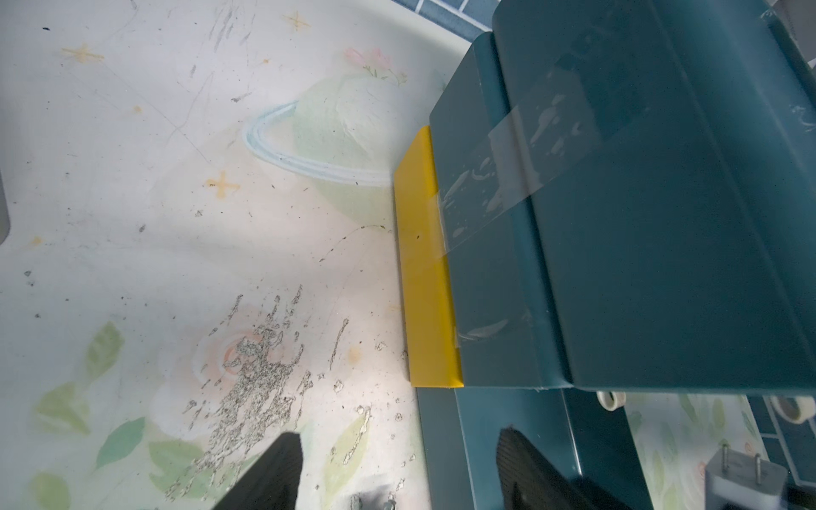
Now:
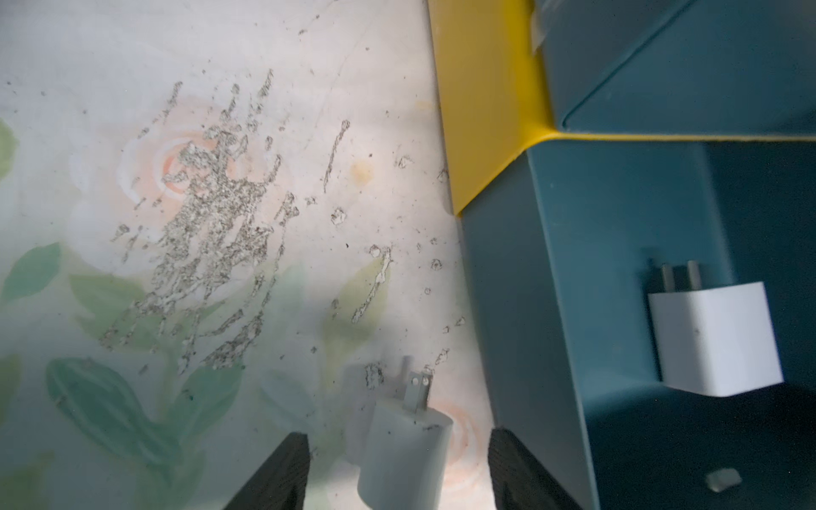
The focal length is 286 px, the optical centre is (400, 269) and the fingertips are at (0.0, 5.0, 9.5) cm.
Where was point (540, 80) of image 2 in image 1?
[457, 360]
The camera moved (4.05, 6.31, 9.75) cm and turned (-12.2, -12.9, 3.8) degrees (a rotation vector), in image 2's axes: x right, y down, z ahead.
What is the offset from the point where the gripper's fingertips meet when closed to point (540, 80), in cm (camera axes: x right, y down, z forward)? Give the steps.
Same point in image 1: (457, 360)
Lens distortion: small, but non-square pixels can throw off triangulation
Depth ~ 8.5 cm
Right of the camera ~ 4.2 cm
Down from the camera ~ -5.3 cm
From the fingertips = (right, down, depth) - fingertips = (4.2, -5.3, 8.5) - (0.0, 5.0, 9.5) = (4.2, -10.3, -1.0) cm
Would the fingertips close on that exact spot? no
